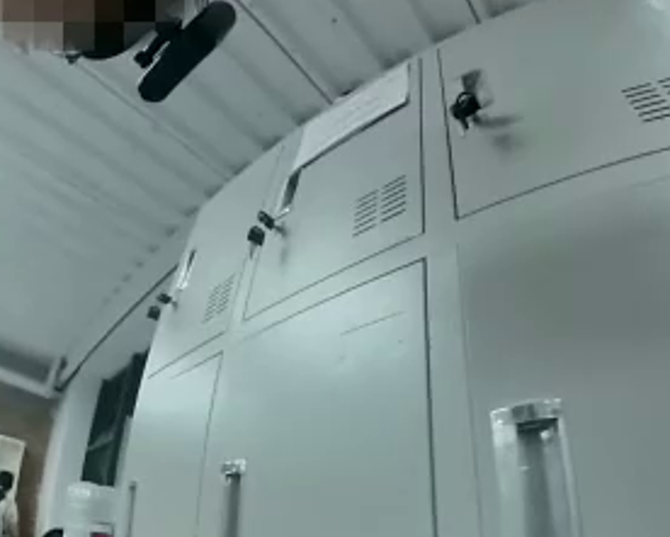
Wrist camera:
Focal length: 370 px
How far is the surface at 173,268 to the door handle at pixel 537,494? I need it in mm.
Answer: 2509 mm
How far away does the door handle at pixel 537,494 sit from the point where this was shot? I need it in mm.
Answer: 146 mm
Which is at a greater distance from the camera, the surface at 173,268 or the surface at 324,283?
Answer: the surface at 173,268
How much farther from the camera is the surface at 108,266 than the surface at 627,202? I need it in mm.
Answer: 2552 mm
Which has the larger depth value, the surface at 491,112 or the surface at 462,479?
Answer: the surface at 491,112
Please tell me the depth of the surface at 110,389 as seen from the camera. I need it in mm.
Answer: 3496 mm
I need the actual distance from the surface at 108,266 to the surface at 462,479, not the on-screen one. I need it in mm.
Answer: 3137 mm
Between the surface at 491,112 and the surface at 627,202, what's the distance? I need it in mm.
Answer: 203 mm
